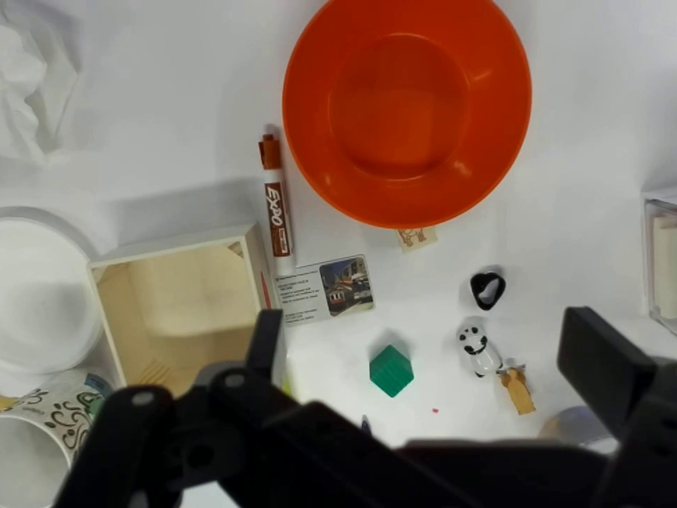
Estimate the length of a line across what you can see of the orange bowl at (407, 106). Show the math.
Physical size ≈ 17.5 cm
Edges: (283, 115), (530, 115)
Apparent size = 530 - 283 = 247 px
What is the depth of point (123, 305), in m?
0.45
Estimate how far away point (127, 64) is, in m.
0.43
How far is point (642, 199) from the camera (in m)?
0.44
